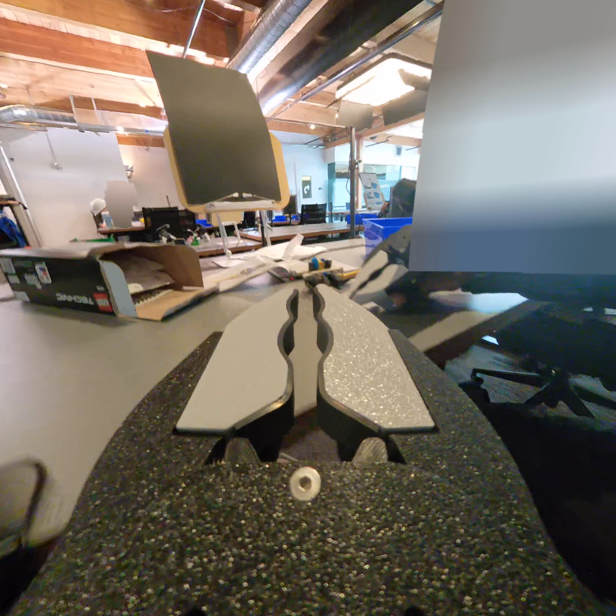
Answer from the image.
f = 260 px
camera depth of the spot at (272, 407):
2.7 in
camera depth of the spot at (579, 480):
12.1 in
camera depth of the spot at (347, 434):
2.8 in
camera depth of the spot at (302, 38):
122.1 in
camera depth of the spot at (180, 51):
150.7 in
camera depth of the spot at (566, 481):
12.2 in
